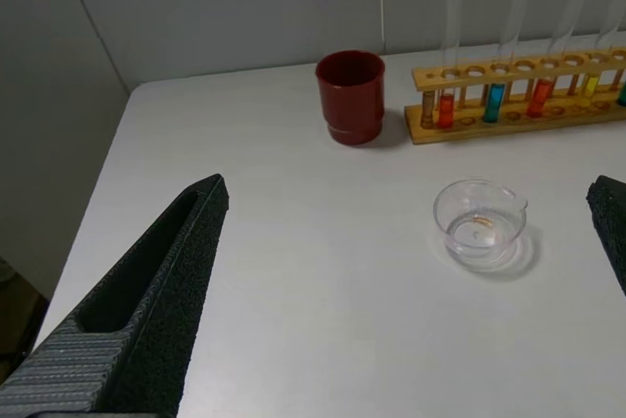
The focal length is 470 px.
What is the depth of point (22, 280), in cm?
142.9
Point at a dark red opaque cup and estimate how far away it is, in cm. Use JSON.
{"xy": [351, 69], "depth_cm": 58.5}
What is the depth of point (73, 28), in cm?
65.1
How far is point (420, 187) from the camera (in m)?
0.53
